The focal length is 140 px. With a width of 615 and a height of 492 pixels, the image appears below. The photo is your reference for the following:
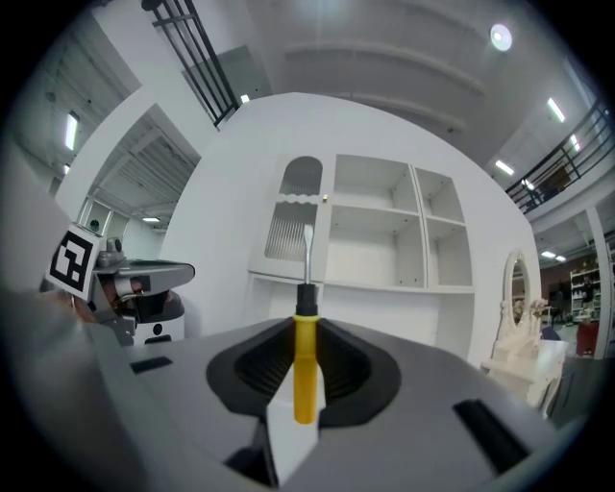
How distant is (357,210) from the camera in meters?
0.596

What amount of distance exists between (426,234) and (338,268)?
443mm

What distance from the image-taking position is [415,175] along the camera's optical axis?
594 mm

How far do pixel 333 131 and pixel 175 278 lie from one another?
4.842 feet

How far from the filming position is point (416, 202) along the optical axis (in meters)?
0.556

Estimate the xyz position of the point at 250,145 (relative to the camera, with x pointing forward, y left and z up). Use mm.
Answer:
(1127, 545, 934)

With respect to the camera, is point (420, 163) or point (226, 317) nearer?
point (226, 317)

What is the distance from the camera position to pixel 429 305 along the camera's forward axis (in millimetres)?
643

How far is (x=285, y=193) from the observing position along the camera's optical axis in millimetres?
605

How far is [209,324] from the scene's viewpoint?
71.8cm

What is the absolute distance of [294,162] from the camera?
0.656m

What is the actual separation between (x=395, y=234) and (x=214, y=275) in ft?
3.629

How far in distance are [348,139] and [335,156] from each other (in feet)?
2.045

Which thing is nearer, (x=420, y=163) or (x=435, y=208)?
(x=435, y=208)

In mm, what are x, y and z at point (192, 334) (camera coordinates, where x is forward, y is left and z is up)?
(703, 760, -578)

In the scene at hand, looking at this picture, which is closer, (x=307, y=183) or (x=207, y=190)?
(x=307, y=183)

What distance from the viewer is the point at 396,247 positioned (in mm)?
732
